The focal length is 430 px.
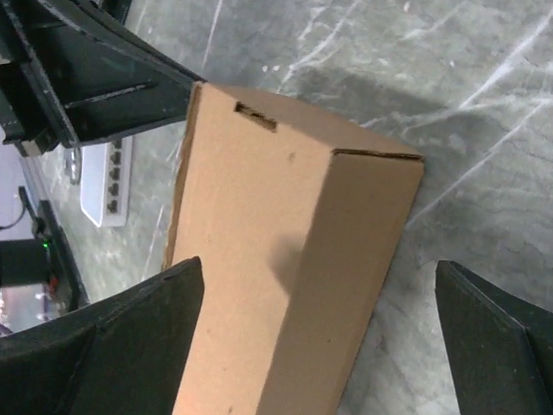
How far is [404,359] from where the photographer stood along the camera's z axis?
0.17 meters

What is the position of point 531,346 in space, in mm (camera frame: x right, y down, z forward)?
(46, 25, 72)

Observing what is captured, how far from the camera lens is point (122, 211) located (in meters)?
0.42

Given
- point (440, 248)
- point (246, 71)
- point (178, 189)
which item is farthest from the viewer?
point (246, 71)

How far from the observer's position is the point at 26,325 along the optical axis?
33.69 inches

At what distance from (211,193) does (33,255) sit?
500 millimetres

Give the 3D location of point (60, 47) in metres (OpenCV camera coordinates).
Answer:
(-0.108, -0.081, 0.236)

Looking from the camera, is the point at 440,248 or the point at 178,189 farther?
the point at 178,189

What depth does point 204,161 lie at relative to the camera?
0.20m

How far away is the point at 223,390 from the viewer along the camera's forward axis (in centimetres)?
19.2

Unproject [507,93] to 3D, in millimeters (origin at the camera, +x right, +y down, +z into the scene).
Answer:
(79, -39, 139)

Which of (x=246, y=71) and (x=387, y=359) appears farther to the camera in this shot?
(x=246, y=71)

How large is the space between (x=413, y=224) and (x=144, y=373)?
11.2cm

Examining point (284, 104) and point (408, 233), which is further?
point (284, 104)

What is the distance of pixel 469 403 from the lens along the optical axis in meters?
0.11

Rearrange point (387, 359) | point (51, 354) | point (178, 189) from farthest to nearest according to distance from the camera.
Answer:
point (178, 189) → point (387, 359) → point (51, 354)

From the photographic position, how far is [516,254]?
13.7cm

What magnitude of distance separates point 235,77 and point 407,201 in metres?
0.15

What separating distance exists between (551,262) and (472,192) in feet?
0.12

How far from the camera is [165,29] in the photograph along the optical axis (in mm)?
352

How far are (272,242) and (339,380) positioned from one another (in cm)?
8.1

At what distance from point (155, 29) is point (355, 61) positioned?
230mm

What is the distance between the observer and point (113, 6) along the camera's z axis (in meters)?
0.41
